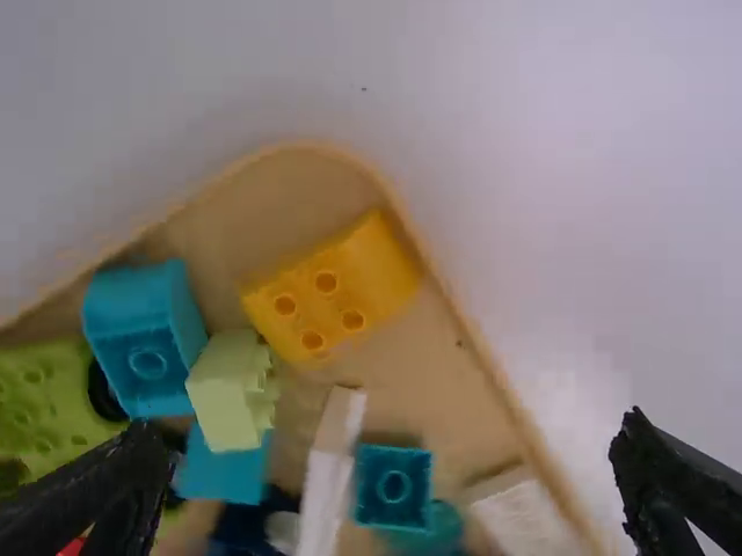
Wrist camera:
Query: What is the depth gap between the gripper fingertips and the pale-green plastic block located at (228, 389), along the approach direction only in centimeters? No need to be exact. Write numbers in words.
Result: five centimetres
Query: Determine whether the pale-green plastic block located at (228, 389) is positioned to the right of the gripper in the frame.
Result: no
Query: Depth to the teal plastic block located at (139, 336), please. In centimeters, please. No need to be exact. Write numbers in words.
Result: sixteen centimetres
